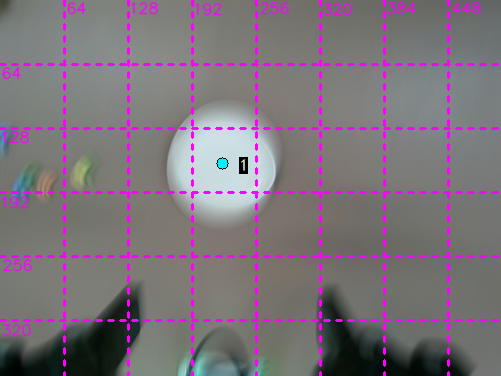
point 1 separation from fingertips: 42.6 cm
